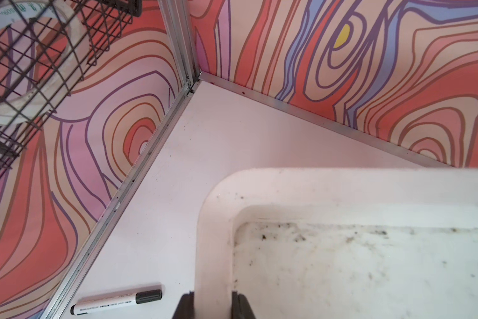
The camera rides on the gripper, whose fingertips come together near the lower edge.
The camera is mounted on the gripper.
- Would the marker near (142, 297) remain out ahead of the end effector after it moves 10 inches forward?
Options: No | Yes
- No
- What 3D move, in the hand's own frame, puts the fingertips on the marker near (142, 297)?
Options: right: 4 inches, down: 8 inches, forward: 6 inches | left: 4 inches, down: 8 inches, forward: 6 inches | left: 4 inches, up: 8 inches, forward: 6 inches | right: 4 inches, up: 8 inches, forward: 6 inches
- left: 4 inches, down: 8 inches, forward: 6 inches
